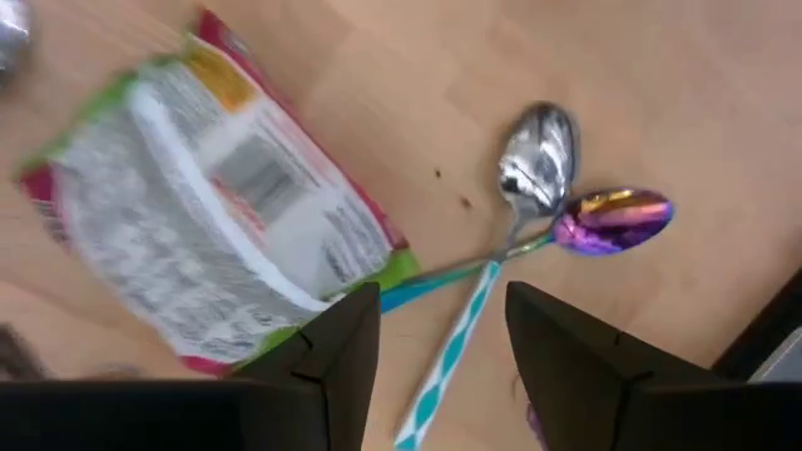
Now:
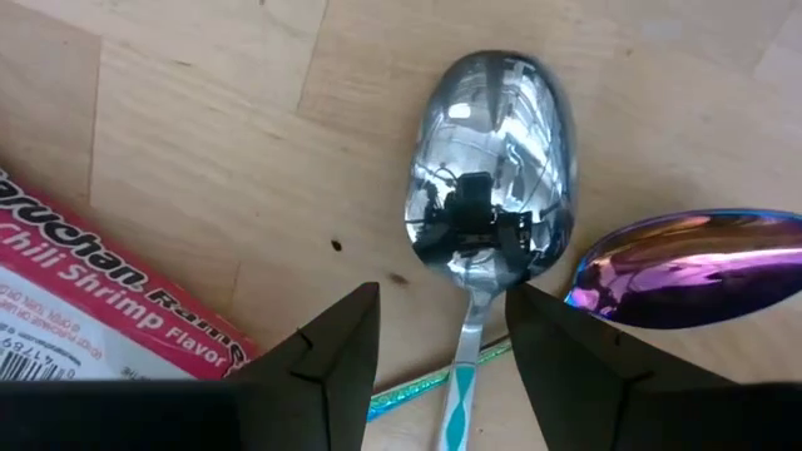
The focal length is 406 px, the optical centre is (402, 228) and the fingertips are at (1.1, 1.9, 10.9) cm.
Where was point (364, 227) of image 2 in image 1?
[458, 168]
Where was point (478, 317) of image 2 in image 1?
[515, 232]
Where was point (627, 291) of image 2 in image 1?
[591, 225]
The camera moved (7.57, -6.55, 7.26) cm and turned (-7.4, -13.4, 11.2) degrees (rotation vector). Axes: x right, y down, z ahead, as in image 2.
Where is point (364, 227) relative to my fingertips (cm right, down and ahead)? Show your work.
In image 1: (458, 168)
Lens distortion: small
With the camera's turn undone = (458, 168) rotated by (7.4, 13.4, -11.2) degrees = (543, 87)
Shift in x = 543 - 364 = 179 px
Pixels from centre = 543 - 402 = 141 px
Depth = (focal length · move right - pixels from centre · move ahead) / shift = (406 · 7.57 - 141 · 7.26) / 179 = (3073.42 - 1023.66) / 179 = 2049.76 / 179 = 11.5 cm
Right of the camera = (x - centre x) · depth / focal length = (364 - 402) · 11.5 / 406 = -1.1 cm
Down from the camera = (y - centre y) · depth / focal length = (227 - 228) · 11.5 / 406 = 0.0 cm
Offset = (right, down, depth) - fingertips = (-1.1, 0.0, 11.5) - (1.1, 1.9, 10.9) = (-2.2, -1.9, 0.6) cm
If I closed now, would that point be between the fingertips? maybe
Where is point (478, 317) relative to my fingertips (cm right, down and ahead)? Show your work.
In image 1: (515, 232)
Lens distortion: small
With the camera's turn undone = (515, 232) rotated by (7.4, 13.4, -11.2) degrees = (621, 143)
Shift in y = 143 - 317 = -174 px
Pixels from centre = 143 - 228 = -85 px
Depth = (focal length · move down - pixels from centre · move ahead) / shift = (406 · (-6.55) - (-85) · 7.26) / (-174) = (-2659.3 - (-617.1)) / (-174) = -2042.2 / (-174) = 11.7 cm
Right of the camera = (x - centre x) · depth / focal length = (478 - 402) · 11.7 / 406 = 2.2 cm
Down from the camera = (y - centre y) · depth / focal length = (317 - 228) · 11.7 / 406 = 2.6 cm
Offset = (right, down, depth) - fingertips = (2.2, 2.6, 11.7) - (1.1, 1.9, 10.9) = (1.1, 0.7, 0.8) cm
If I closed now, would that point be between the fingertips? yes
